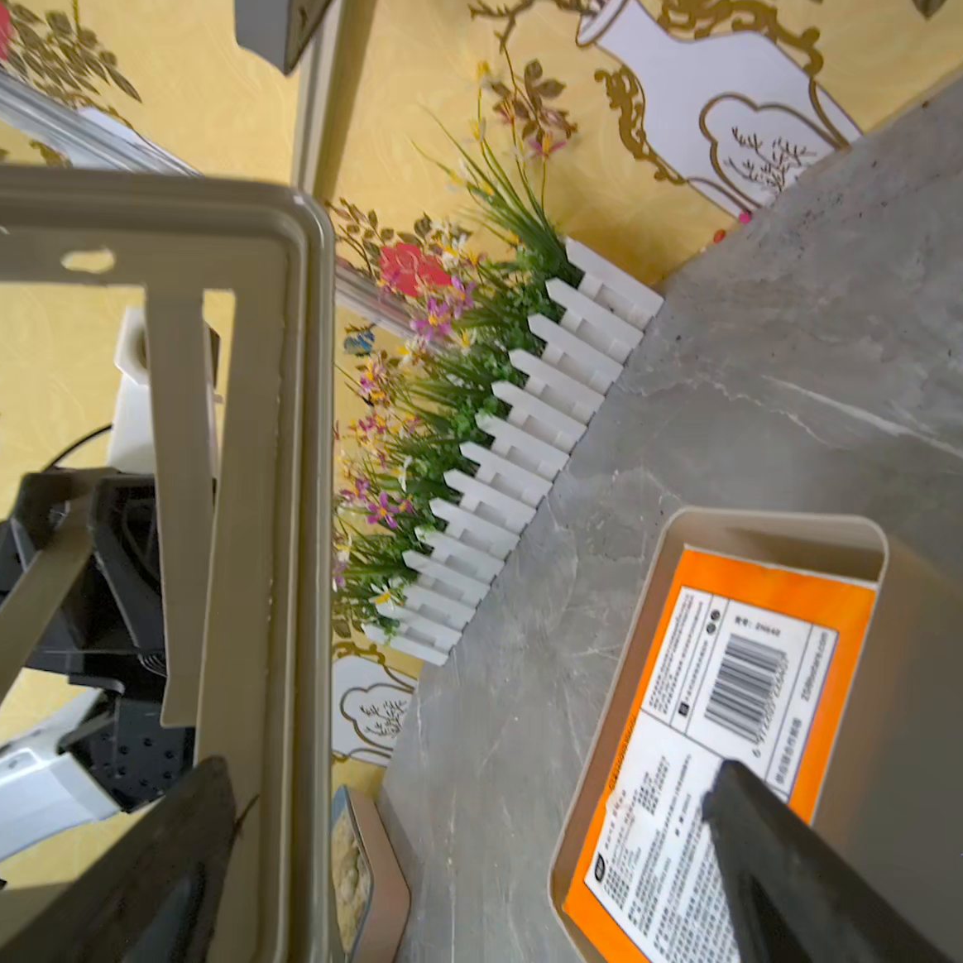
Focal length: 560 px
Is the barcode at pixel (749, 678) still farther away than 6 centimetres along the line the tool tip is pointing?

yep

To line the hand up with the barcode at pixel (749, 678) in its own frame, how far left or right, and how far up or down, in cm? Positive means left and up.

(-10.6, -7.0)

